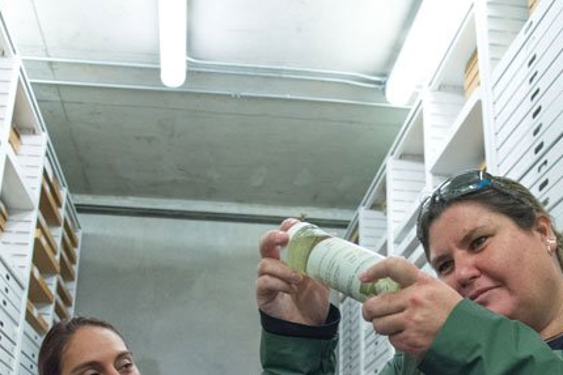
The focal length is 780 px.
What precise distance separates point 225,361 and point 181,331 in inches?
17.4

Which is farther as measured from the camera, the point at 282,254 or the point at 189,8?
the point at 189,8

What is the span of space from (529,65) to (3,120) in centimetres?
271

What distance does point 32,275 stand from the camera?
4860 millimetres

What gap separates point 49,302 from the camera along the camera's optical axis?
5.42 m

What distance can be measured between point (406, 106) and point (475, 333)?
4.55 metres

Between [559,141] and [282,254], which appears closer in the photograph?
[282,254]

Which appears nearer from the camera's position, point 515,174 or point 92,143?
point 515,174

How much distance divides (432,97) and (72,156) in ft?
10.1

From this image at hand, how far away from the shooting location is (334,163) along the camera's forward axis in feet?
19.9

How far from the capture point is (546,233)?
4.38 feet

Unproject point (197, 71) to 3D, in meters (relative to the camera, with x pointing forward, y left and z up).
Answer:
(5.08, 0.53, 0.73)

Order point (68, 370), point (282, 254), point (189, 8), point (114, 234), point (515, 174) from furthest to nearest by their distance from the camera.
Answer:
point (114, 234), point (189, 8), point (515, 174), point (68, 370), point (282, 254)

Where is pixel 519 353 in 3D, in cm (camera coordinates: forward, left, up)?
(80, -25, -17)

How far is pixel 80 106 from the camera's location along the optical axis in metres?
5.44

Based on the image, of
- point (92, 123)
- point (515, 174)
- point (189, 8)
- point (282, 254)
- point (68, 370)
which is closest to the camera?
point (282, 254)

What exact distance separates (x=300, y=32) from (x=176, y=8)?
985 millimetres

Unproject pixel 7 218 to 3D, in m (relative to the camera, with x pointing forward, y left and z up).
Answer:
(4.71, 1.62, -0.19)

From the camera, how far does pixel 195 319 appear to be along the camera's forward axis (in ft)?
21.1

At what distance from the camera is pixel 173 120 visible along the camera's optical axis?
18.3ft

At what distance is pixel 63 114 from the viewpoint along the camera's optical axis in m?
5.56

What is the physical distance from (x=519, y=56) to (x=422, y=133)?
1.82 m

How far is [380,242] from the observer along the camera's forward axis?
5236 millimetres
